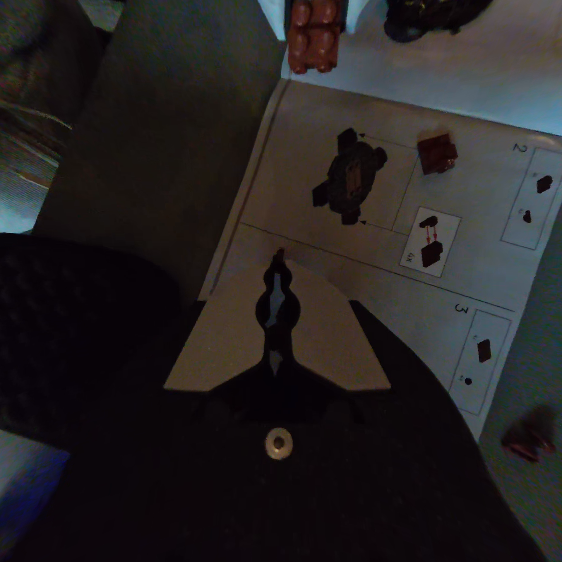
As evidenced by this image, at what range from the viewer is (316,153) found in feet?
0.490

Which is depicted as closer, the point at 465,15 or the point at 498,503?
the point at 498,503

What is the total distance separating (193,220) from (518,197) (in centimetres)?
19.3

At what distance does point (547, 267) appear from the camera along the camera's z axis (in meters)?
0.127

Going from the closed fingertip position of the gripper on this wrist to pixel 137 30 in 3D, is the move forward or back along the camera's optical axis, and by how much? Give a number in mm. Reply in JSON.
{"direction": "forward", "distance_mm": 32}

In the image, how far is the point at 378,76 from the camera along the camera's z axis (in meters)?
0.144

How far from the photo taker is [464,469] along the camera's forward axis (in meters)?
0.049

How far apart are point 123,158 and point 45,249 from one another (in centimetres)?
8.1

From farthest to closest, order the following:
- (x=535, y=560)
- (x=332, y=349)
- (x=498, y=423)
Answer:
(x=498, y=423) > (x=332, y=349) > (x=535, y=560)

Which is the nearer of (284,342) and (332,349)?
(332,349)

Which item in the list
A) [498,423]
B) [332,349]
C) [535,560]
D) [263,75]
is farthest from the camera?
[263,75]

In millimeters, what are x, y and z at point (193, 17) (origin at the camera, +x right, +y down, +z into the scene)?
(-63, -189, 169)

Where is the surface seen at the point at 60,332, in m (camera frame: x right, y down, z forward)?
(-0.136, 0.032, 0.145)

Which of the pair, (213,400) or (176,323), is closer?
(213,400)

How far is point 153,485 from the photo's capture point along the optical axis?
0.142 ft

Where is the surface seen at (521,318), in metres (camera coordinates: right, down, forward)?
(0.130, 0.020, 0.127)

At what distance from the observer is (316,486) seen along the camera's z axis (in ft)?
0.143

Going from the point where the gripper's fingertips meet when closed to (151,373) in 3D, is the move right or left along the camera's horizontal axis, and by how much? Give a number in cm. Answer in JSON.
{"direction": "left", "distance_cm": 3.6}

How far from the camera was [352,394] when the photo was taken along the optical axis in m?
0.063

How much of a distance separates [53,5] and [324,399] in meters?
0.331

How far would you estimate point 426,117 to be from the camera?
14.1 centimetres

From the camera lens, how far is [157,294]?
147 millimetres

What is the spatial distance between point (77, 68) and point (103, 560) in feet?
1.057

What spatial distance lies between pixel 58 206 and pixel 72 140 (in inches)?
2.00

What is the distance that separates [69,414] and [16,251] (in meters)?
0.112

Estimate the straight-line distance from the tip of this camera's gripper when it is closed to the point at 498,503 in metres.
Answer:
0.120

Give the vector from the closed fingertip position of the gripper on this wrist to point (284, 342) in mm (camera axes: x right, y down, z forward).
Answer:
(4, 48, 1)
